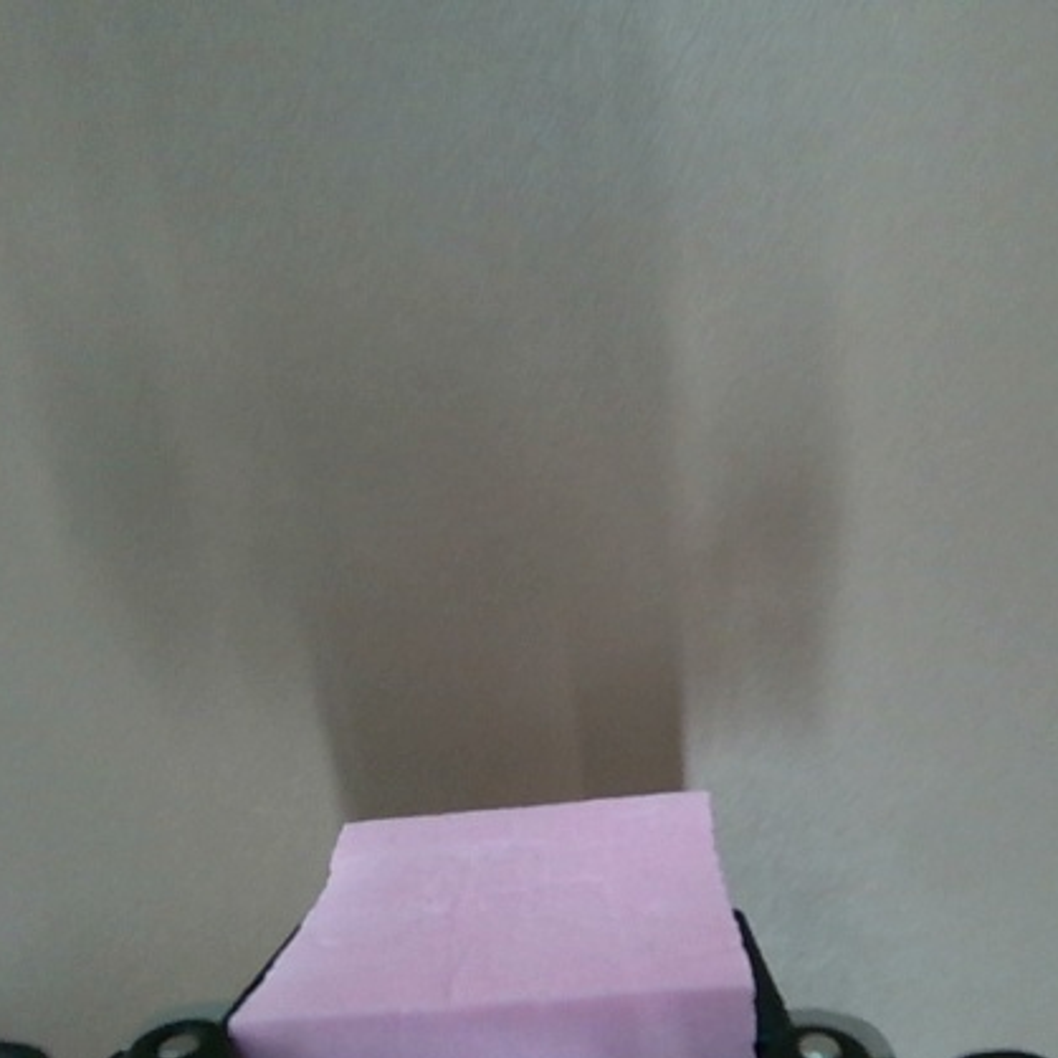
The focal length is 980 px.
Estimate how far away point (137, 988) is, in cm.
20.9
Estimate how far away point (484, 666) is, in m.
0.190
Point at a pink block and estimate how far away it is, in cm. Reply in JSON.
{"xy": [504, 1018], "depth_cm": 11.2}
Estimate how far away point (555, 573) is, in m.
0.186
